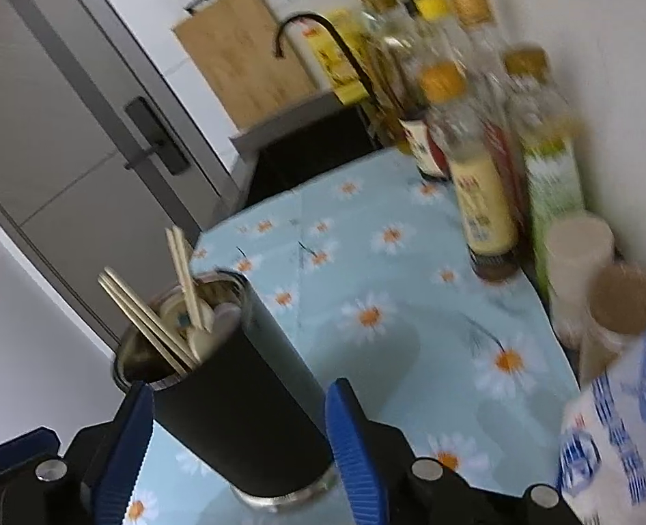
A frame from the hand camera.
Q: How far off is the spot at (x=496, y=9) from whoever took this picture? In m, please. Round it.
A: 0.30 m
Q: The spot at (x=81, y=76) — depth? In m, please. Round it.
A: 1.05 m
Q: Report the point-to-point distance between the spot at (x=81, y=76) and the spot at (x=146, y=85). In m, please. Round it.
A: 0.22 m
